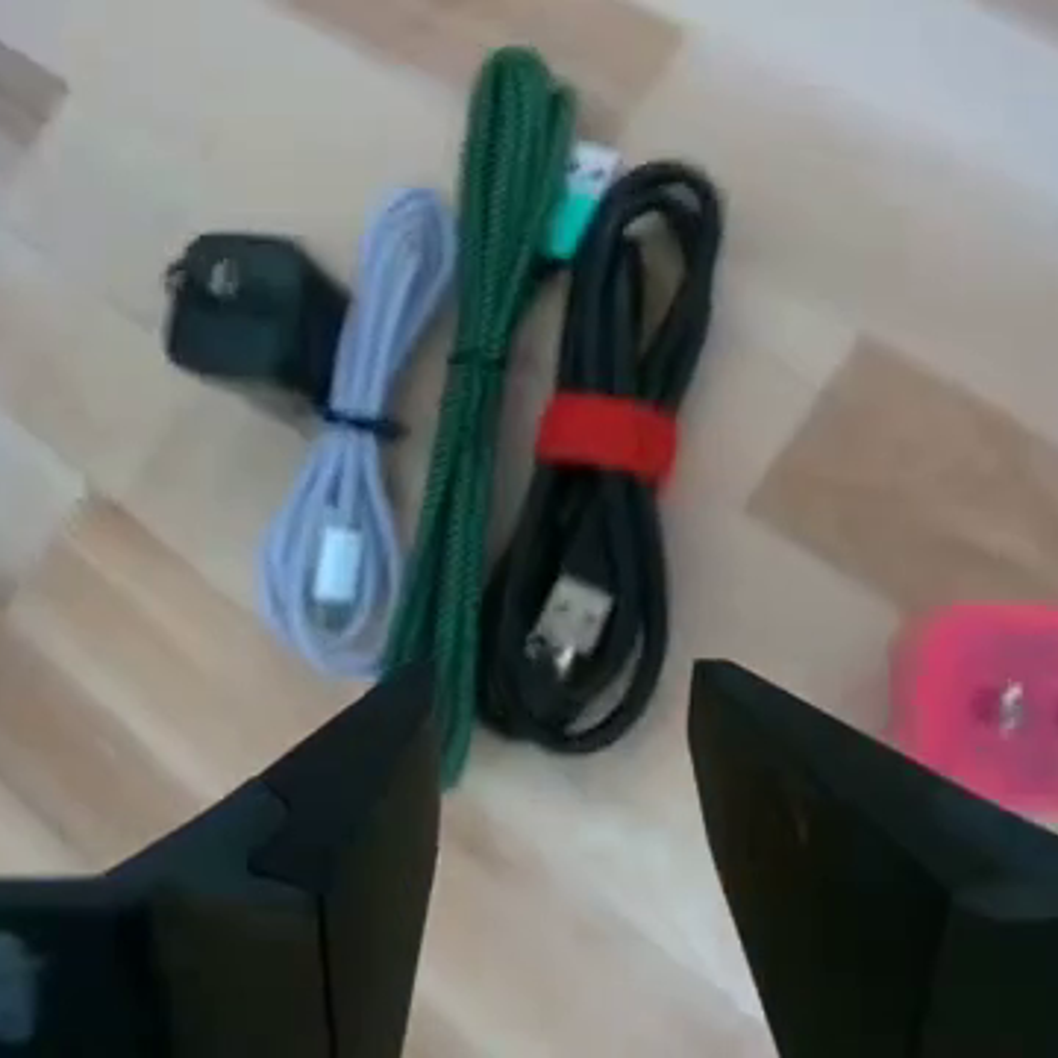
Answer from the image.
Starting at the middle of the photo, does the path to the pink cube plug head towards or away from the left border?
Away from
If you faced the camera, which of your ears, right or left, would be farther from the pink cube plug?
Right
